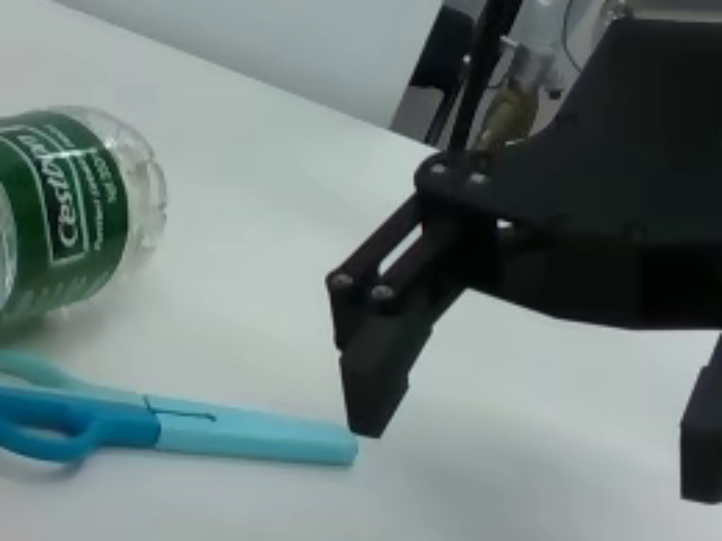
From where this photo was taken, how far away is the spot at pixel [292, 153] (inches)? Round it. 29
Could you estimate how far the spot at pixel [401, 170] is from the camera (inches)? Round it. 30
So how far away from us is the scissors at [145, 420] in this picture (inches)? Round it. 18
Quick one: depth of the spot at pixel [365, 190] (inches)? Round it. 29
farther from camera: the spot at pixel [179, 231] than the spot at pixel [276, 497]? True or false? True.
Could you check if the spot at pixel [126, 242] is closer to the camera than 10 inches? True or false? False.
